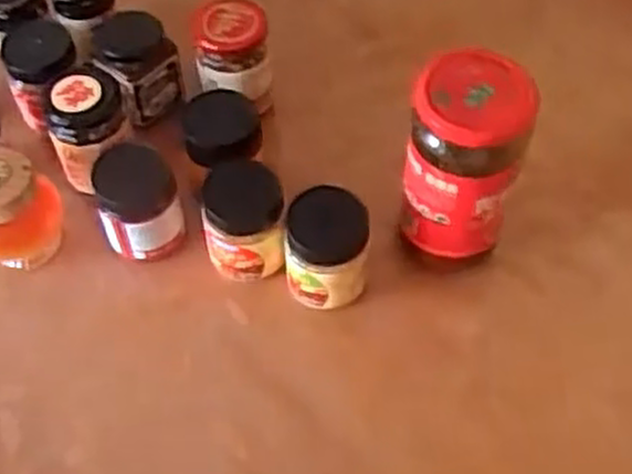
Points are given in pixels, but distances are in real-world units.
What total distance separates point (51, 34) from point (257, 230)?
11.00 inches

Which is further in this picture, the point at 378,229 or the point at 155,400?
the point at 378,229

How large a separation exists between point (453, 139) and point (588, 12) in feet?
1.235

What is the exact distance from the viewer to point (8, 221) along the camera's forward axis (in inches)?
25.89

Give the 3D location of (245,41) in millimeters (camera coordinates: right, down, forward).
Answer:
(-61, -167, 746)

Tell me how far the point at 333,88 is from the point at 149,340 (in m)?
0.317

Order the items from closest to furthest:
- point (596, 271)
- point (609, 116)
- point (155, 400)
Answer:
point (155, 400), point (596, 271), point (609, 116)

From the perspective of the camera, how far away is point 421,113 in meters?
0.597

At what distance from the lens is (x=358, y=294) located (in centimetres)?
69.2

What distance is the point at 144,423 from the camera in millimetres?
633

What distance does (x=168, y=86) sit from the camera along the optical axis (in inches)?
31.17

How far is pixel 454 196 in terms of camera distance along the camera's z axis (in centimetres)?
62.3

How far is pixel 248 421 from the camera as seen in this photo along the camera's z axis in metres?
0.633

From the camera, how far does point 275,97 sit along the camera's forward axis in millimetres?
840

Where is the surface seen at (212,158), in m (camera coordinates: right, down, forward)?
(-0.083, -0.062, 0.686)

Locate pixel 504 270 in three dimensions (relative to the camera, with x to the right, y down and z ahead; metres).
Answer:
(0.157, 0.029, 0.711)

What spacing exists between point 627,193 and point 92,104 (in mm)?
466

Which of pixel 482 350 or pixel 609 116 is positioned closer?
pixel 482 350

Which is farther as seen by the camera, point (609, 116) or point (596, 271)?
point (609, 116)

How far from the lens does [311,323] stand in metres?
0.687

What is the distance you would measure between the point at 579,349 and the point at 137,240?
0.363 metres

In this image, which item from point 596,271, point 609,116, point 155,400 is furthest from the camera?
point 609,116

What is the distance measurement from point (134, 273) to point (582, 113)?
0.448 meters
